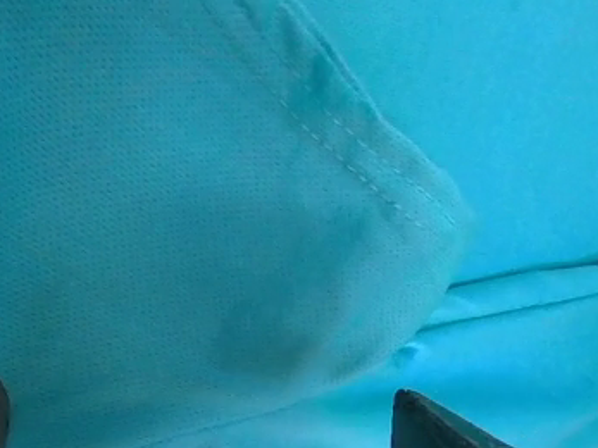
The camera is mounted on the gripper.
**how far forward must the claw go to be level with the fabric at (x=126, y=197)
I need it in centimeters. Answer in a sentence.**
In the gripper's forward direction, the gap from the tips to the fabric at (x=126, y=197) measures 3.2 cm.

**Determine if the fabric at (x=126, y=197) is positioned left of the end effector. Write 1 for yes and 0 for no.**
1

